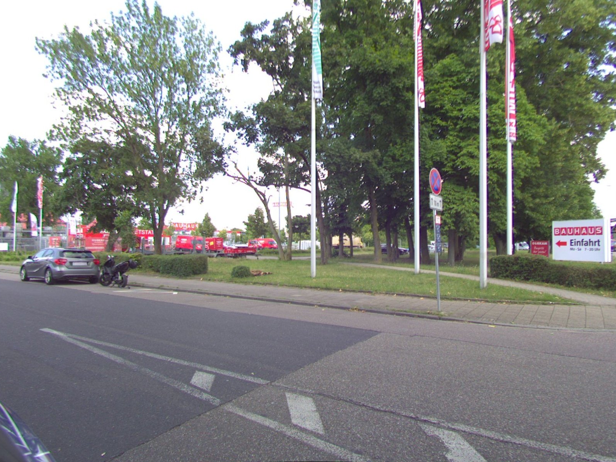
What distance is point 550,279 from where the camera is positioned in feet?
42.4

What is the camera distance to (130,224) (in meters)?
27.7

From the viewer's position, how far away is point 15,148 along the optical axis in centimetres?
7460

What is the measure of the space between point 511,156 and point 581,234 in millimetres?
6395

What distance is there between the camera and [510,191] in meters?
19.9

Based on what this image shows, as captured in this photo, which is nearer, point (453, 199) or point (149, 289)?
point (149, 289)

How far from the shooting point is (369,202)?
22874 mm

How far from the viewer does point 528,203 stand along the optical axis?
22.9 metres

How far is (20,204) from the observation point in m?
73.8

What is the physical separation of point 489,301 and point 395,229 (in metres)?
16.4

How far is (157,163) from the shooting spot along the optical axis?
37690 millimetres

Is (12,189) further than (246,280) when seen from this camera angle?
Yes

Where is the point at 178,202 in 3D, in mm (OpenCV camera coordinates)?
(-10808, -2316, 32211)

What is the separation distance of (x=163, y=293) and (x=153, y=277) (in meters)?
5.41

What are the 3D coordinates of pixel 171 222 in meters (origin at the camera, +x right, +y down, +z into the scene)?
(-20.63, -1.24, 58.36)

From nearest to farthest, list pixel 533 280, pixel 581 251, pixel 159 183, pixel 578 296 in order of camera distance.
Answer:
1. pixel 578 296
2. pixel 533 280
3. pixel 581 251
4. pixel 159 183

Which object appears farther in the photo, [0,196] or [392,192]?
[0,196]

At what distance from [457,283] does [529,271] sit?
2.91 meters

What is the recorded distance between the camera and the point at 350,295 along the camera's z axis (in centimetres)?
1135

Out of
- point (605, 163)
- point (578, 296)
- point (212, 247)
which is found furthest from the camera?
point (212, 247)

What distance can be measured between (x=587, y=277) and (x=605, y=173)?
1623 inches

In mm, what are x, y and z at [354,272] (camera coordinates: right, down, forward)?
(2156, 1903, 17899)

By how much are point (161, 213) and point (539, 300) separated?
2768 centimetres
